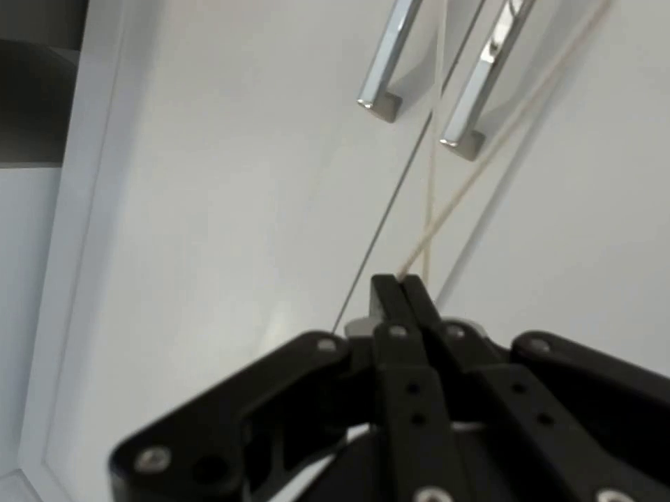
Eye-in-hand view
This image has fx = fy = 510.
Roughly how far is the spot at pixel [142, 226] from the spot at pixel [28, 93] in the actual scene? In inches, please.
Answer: Best guess: 13.8 in.
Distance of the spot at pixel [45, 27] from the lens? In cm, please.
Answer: The camera is 50.1 cm from the spot at pixel [45, 27].
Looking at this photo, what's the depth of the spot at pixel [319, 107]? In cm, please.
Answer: About 39.0 cm from the camera.
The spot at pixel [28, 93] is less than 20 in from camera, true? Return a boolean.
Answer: False
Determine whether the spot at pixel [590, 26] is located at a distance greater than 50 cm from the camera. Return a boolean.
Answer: False
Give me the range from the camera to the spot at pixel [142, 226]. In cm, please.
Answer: 53.3 cm or so.
